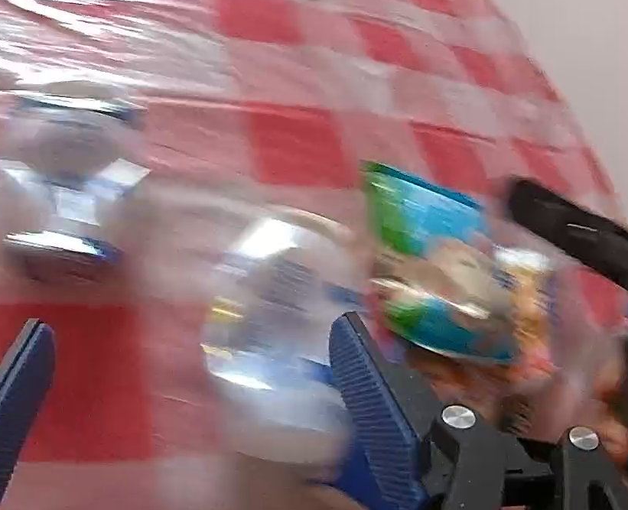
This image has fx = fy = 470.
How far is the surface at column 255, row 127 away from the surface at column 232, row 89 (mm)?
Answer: 27 mm
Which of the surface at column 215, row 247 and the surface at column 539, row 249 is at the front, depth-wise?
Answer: the surface at column 215, row 247
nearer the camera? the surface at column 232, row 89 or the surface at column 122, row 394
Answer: the surface at column 122, row 394
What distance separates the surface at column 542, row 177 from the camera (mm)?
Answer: 340 mm
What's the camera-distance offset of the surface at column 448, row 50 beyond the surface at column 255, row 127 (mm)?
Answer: 155 mm
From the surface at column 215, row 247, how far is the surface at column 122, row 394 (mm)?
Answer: 70 mm
